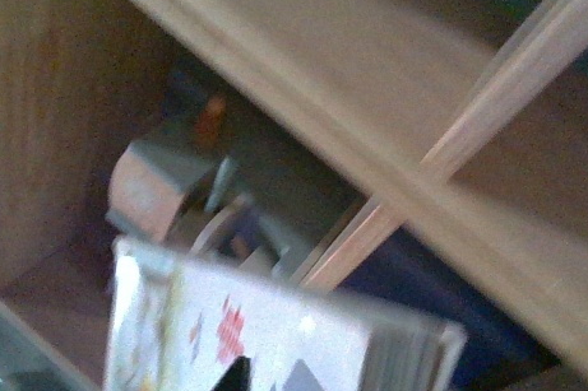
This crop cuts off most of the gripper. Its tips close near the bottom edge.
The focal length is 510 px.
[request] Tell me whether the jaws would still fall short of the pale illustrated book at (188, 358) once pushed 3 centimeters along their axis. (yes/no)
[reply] Yes
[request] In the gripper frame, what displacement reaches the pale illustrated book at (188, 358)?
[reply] Left 3.7 centimeters; down 4.0 centimeters; forward 5.1 centimeters
